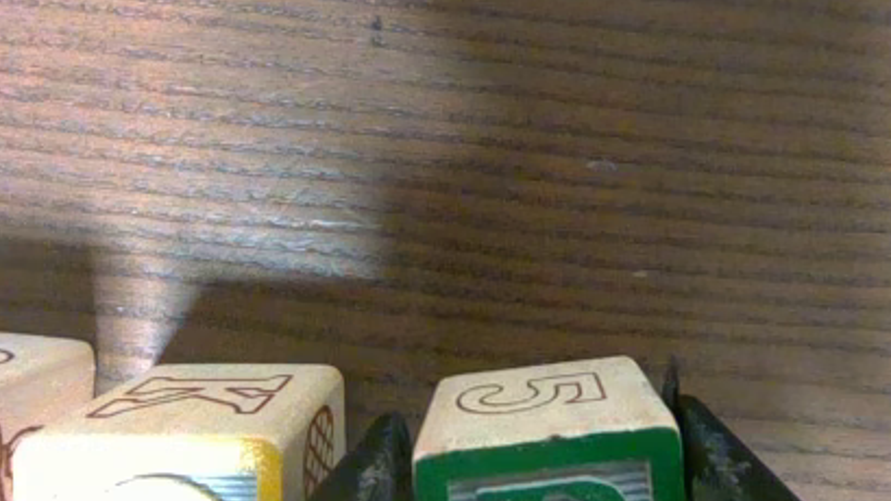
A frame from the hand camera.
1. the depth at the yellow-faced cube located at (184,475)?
Somewhere near 3 inches.
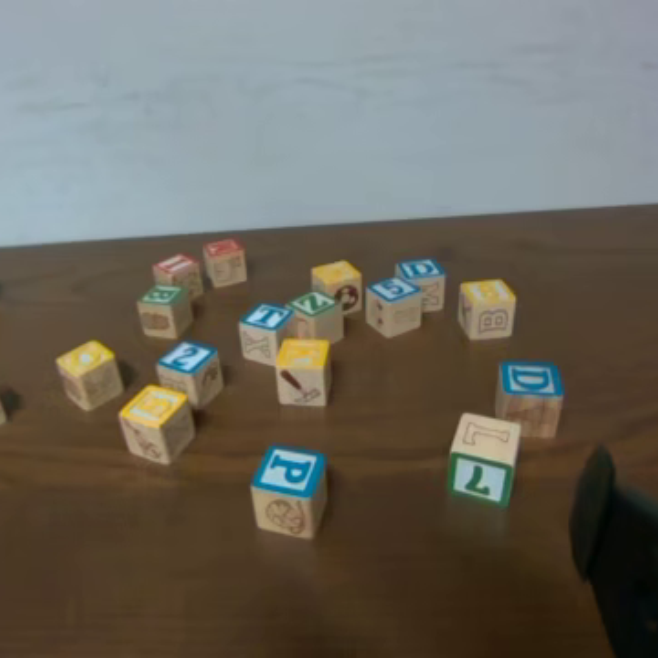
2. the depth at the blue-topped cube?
Somewhere near 11 inches.
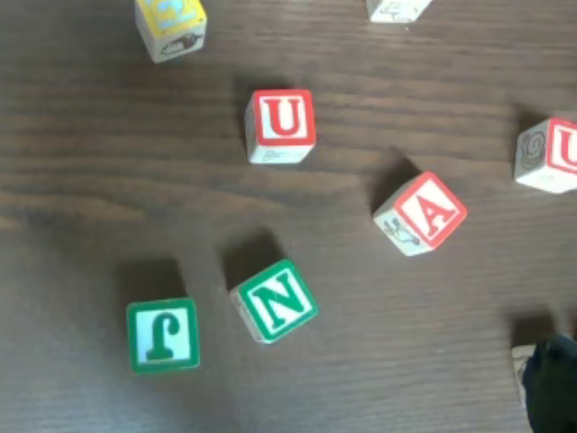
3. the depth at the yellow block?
Somewhere near 12 inches.
